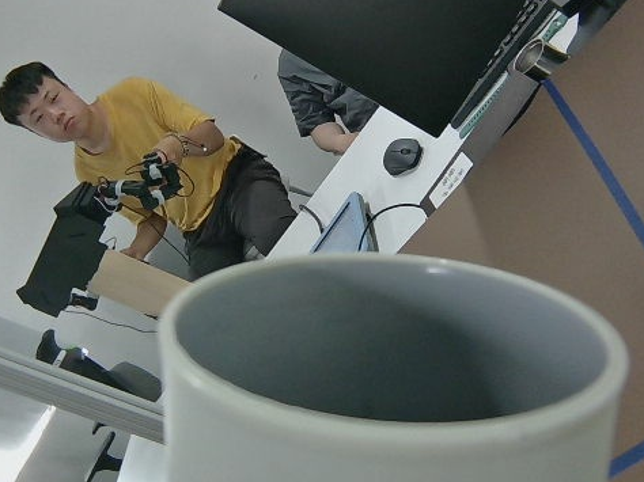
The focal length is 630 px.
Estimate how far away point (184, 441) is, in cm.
9.6
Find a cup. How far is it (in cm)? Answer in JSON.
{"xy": [356, 395], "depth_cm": 15.5}
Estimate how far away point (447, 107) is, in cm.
78.5
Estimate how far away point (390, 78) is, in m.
0.754
